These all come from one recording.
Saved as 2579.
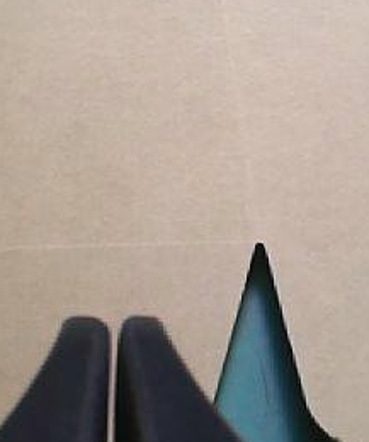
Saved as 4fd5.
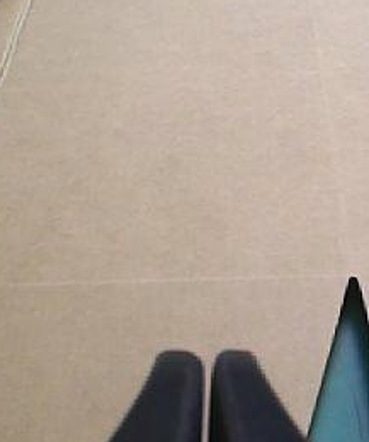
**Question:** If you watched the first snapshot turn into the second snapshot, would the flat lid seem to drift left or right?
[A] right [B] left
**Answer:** A

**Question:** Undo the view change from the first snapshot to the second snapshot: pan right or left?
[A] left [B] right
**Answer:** B

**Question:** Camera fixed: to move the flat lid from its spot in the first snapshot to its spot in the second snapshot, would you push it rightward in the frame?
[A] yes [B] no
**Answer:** A

